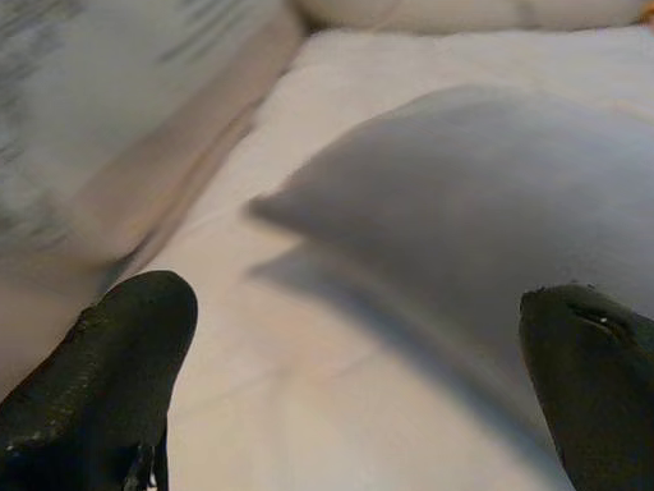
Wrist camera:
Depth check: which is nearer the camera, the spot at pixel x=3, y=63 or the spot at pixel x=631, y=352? spot at pixel x=631, y=352
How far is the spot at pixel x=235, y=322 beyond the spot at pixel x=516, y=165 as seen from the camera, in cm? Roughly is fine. 11
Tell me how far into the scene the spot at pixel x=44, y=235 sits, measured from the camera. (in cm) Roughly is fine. 37
